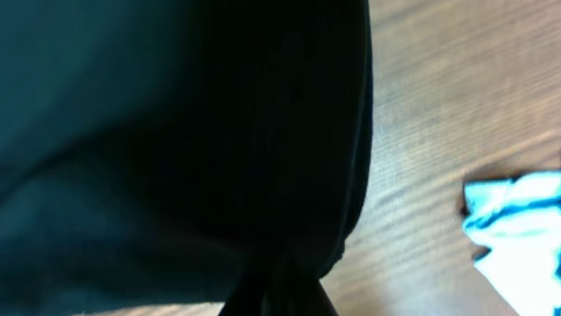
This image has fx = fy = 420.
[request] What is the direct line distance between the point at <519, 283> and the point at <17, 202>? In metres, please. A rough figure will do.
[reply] ~0.29 metres
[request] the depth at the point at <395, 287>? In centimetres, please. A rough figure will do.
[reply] ~27 centimetres
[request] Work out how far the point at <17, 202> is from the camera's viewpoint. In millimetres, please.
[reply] ~203 millimetres
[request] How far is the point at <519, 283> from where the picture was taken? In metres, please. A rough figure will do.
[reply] ~0.26 metres
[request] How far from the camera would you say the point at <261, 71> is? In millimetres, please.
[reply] ~179 millimetres
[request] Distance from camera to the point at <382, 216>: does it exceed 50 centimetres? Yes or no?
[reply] no
